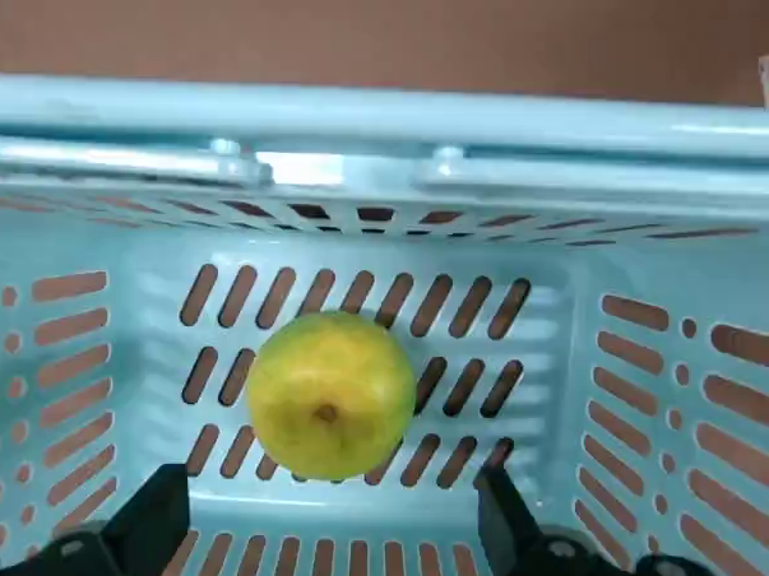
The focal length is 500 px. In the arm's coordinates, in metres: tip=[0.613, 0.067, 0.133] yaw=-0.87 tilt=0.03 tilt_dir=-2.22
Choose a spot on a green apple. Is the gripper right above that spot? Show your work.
Green apple: at (333, 394)
Spot straight below the gripper: (345, 406)
Gap right in the image ≈ -0.005 m
Gap up in the image ≈ 0.005 m
Image right, in the arm's axes = (cos(yaw), sin(yaw)) = (cos(-0.87), sin(-0.87)) = (0.645, -0.764)
Image up, in the arm's axes = (-sin(yaw), cos(yaw)) = (0.764, 0.645)
Move = gap right × image right + gap up × image up = -0.005 × (0.645, -0.764) + 0.005 × (0.764, 0.645) = (0.001, 0.007) m
Target = tip + move = (0.613, 0.067) + (0.001, 0.007) = (0.614, 0.074) m
Length of the move = √(0.001² + 0.007²) = 0.007 m
Lined up (within 0.02 m)? 0.007 < 0.02, so yes
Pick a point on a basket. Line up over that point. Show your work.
Basket: at (463, 107)
Spot straight below the gripper: (345, 406)
Gap right in the image ≈ 0.029 m
Gap up in the image ≈ 0.098 m
Image right, in the arm's axes = (cos(yaw), sin(yaw)) = (cos(-0.87), sin(-0.87)) = (0.645, -0.764)
Image up, in the arm's axes = (-sin(yaw), cos(yaw)) = (0.764, 0.645)
Move = gap right × image right + gap up × image up = 0.029 × (0.645, -0.764) + 0.098 × (0.764, 0.645) = (0.094, 0.041) m
Target = tip + move = (0.613, 0.067) + (0.094, 0.041) = (0.707, 0.108) m
Length of the move = √(0.094² + 0.041²) = 0.103 m
Lined up before moving (within 0.02 m)? 0.103 ≥ 0.02, so no
